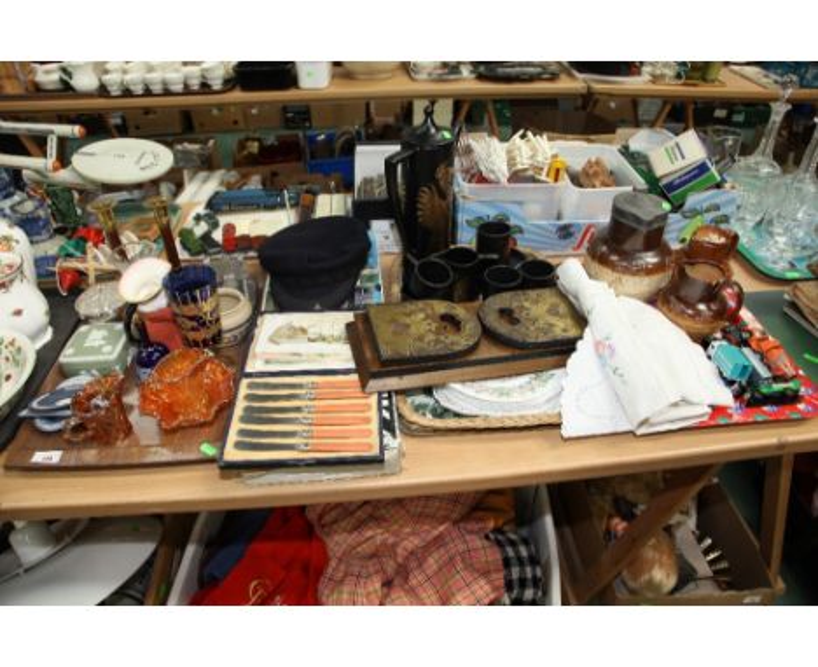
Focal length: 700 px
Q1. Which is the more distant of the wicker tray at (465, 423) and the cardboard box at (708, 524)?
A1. cardboard box

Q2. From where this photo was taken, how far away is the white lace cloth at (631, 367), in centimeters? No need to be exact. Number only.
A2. 97

